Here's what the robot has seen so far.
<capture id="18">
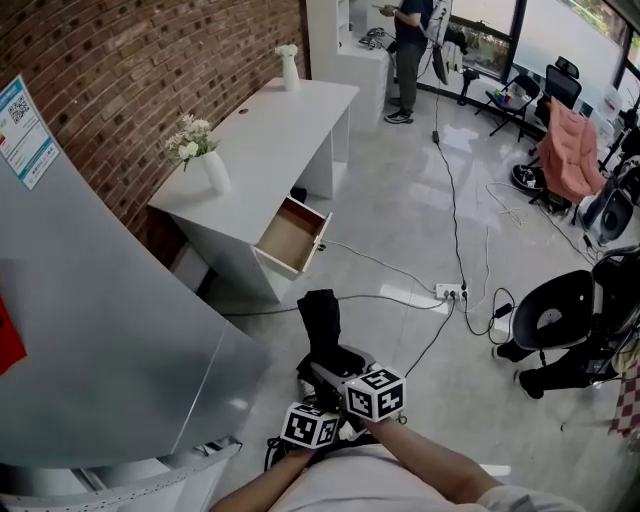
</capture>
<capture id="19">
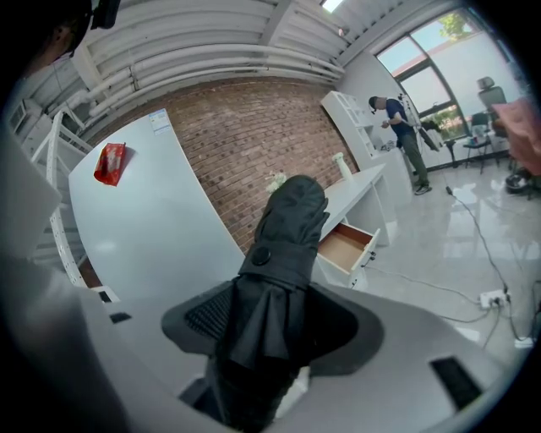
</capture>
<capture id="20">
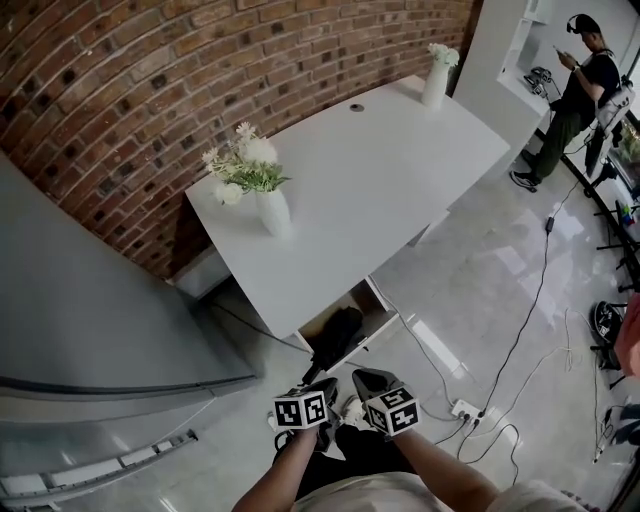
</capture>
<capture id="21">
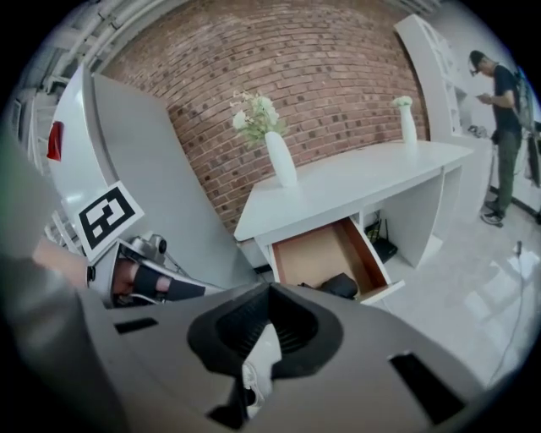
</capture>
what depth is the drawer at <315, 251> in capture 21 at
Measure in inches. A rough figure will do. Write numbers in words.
Eighteen inches.

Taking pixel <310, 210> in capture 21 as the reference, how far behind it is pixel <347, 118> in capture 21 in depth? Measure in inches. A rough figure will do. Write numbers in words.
Fifteen inches.

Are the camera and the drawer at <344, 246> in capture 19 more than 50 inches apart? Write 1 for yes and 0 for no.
0

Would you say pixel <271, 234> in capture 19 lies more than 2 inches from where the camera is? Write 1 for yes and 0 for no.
1

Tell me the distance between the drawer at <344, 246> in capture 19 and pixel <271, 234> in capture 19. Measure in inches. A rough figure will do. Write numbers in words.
Thirty-one inches.

